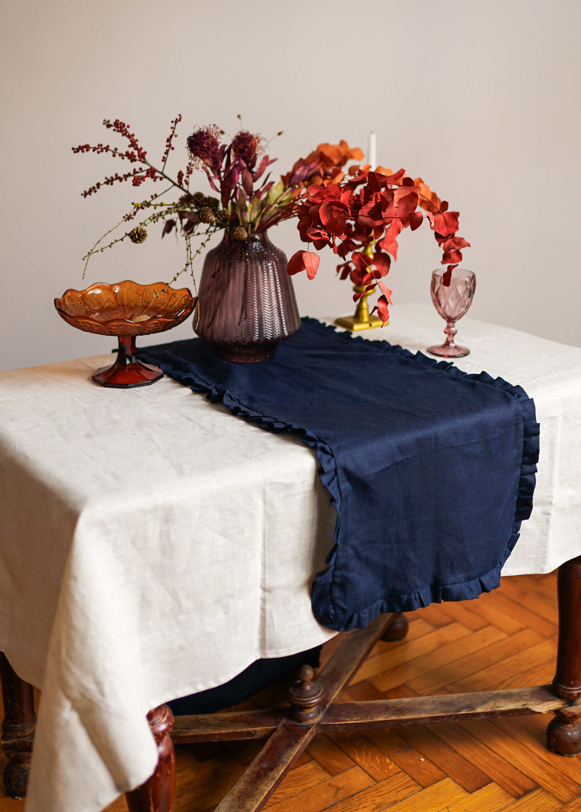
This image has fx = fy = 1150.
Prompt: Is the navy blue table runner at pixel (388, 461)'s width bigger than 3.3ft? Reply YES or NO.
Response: NO.

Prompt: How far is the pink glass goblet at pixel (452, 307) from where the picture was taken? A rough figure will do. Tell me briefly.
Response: The pink glass goblet at pixel (452, 307) sits 7ft from the camera.

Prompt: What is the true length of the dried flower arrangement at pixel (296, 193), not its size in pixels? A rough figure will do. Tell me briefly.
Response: The real-world length of the dried flower arrangement at pixel (296, 193) comes to approximately 2ft.

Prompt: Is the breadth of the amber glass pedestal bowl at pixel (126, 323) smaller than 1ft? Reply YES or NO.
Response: YES.

